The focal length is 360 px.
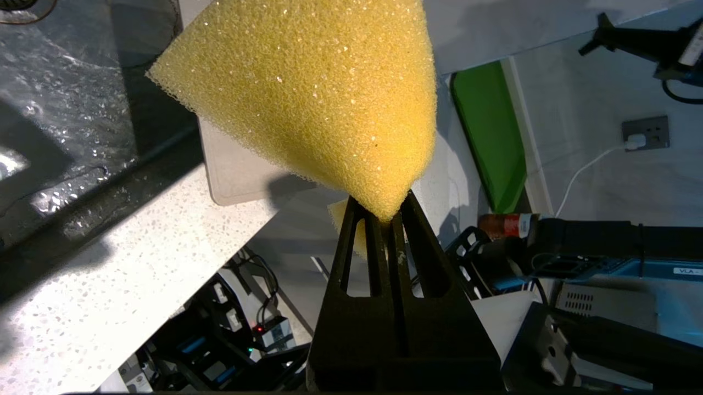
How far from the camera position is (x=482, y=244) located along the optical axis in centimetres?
67.8

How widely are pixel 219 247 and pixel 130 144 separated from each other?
0.855 ft

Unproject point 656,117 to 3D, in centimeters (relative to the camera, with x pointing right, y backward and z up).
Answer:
(73.7, -85.4, 21.0)

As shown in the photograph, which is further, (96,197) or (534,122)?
(534,122)

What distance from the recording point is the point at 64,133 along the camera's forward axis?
0.465 meters

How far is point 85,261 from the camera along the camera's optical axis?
29.7 centimetres

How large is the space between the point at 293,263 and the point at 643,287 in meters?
1.116

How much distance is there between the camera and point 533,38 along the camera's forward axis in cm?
54.2

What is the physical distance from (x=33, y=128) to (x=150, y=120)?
13.7 centimetres

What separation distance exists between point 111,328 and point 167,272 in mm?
64

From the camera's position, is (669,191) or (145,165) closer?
(145,165)

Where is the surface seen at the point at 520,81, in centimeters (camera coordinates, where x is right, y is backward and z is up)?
(46.9, -98.0, 34.0)

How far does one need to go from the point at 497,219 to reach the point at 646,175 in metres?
0.472

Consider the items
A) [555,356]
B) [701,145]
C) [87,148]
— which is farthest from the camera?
[701,145]

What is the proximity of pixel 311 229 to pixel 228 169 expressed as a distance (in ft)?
1.893

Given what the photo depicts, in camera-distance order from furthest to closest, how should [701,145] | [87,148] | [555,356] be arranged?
[701,145] → [87,148] → [555,356]

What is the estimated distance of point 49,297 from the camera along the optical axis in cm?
27.9

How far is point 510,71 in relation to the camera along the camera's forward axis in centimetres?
96.9

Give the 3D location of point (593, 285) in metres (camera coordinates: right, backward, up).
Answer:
(0.830, -1.210, -0.278)

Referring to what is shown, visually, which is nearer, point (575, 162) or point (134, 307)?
point (134, 307)

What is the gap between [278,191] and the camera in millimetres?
445

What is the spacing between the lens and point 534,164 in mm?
1085

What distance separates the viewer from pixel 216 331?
39.52 inches
